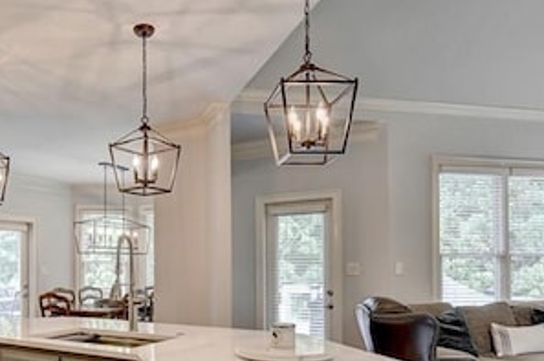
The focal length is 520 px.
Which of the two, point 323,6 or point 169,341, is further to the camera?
point 323,6

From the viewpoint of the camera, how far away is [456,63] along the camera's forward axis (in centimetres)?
570

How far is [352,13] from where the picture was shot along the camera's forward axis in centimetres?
490

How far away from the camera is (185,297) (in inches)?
169

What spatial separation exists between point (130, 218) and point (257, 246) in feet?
10.6

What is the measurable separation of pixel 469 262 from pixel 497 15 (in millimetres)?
2375

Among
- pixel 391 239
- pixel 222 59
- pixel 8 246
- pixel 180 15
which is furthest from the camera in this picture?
pixel 8 246

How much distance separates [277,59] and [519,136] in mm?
2985

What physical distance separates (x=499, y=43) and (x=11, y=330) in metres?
5.07

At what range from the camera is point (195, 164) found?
447 cm

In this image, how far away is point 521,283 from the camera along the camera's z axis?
619 cm

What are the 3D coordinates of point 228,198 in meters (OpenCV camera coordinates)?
(-0.38, 0.16, 4.31)

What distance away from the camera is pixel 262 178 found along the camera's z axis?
20.1 ft

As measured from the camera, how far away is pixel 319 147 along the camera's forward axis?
221 cm

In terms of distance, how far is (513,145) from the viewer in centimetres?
644

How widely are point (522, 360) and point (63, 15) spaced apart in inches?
164

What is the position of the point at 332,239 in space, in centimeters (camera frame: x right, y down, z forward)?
(60, 65, 580)

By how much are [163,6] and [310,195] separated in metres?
3.46

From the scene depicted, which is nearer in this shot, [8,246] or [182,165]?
[182,165]

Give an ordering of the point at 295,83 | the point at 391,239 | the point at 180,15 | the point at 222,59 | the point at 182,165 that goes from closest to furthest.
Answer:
the point at 295,83
the point at 180,15
the point at 222,59
the point at 182,165
the point at 391,239

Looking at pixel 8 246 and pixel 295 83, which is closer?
pixel 295 83

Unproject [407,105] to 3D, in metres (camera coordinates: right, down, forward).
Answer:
(1.31, -0.72, 5.96)

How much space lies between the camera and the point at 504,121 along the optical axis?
6.44m
